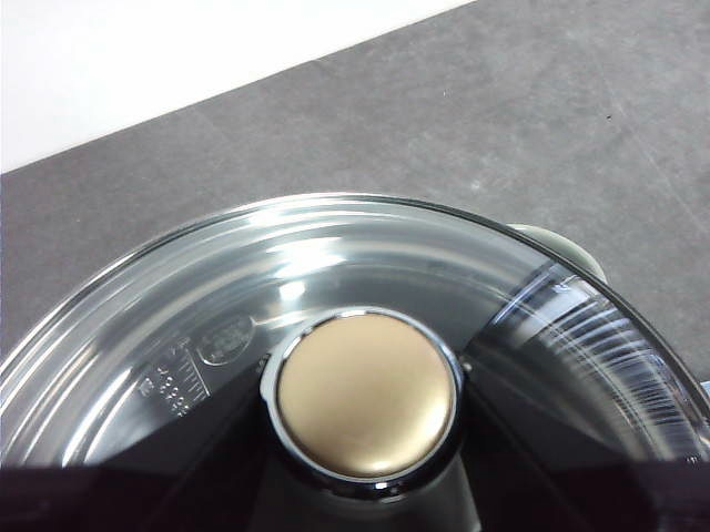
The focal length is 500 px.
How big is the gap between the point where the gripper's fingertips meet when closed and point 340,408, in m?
0.036

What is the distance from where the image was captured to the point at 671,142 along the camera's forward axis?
0.493m

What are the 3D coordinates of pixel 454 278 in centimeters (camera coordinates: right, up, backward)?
(3.1, -0.4, -17.0)

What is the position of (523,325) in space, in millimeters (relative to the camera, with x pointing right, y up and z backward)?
(51, -19, -161)

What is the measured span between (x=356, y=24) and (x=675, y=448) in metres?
0.597

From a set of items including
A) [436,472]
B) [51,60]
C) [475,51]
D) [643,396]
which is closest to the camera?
[436,472]

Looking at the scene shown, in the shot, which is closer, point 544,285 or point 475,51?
point 544,285

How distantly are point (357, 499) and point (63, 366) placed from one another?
0.105 metres

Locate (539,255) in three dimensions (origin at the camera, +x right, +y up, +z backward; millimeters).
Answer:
(59, 4, -169)

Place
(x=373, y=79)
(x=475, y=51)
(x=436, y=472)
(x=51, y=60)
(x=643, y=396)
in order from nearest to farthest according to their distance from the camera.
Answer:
(x=436, y=472)
(x=643, y=396)
(x=51, y=60)
(x=373, y=79)
(x=475, y=51)

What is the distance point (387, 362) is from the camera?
10.3 centimetres

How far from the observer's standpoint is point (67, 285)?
1.281ft

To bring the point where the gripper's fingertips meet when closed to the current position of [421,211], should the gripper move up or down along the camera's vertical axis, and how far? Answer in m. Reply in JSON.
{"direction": "up", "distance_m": 0.047}

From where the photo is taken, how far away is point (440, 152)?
1.602ft

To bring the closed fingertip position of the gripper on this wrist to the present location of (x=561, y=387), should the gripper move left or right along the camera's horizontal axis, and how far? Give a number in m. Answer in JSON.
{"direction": "right", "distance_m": 0.059}

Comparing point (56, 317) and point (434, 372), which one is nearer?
point (434, 372)

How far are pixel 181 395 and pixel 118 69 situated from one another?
1.440 feet

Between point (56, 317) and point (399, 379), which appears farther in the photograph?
point (56, 317)

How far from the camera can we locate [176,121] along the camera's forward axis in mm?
525

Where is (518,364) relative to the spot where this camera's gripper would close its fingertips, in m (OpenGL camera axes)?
(0.048, -0.003, -0.024)

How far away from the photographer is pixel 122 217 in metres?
0.434

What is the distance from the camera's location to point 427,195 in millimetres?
450

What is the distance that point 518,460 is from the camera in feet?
0.279

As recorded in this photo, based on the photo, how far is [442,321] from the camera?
166mm

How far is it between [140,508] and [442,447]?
2.05 inches

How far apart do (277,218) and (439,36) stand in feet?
1.806

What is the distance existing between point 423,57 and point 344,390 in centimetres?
57.8
